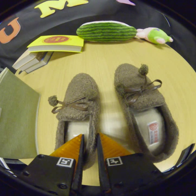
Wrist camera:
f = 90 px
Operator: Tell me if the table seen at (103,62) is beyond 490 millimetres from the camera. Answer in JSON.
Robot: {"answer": false}
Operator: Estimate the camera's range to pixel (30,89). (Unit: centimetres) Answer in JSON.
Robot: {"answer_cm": 23.2}
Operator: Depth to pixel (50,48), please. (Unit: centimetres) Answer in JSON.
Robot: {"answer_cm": 29.7}
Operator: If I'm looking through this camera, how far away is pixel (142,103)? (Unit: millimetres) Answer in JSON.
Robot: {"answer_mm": 135}
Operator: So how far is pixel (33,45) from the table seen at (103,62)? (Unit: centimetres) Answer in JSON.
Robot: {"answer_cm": 34.4}
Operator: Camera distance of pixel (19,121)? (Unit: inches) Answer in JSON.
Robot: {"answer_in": 6.3}
